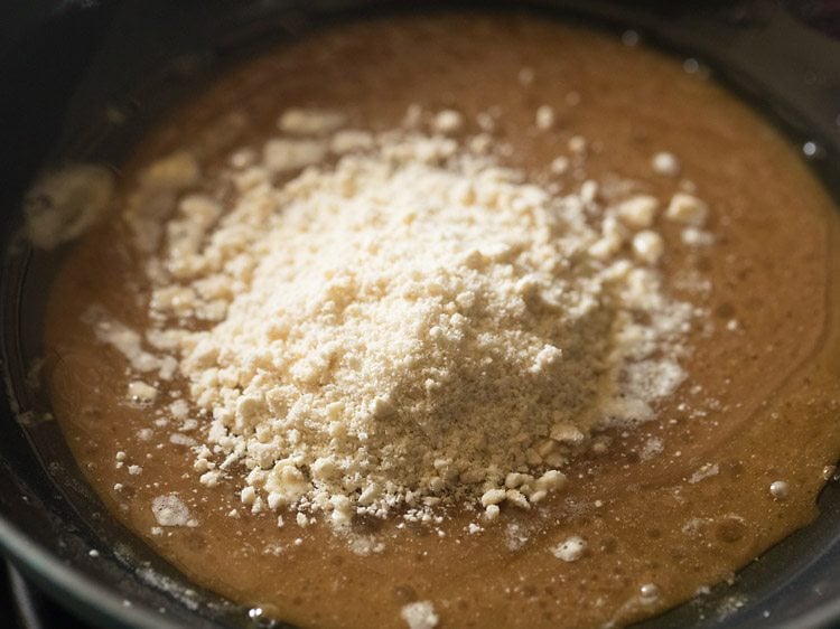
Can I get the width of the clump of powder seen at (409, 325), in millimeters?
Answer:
Approx. 105 mm
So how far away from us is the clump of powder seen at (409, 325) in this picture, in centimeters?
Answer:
Approx. 29.7 cm
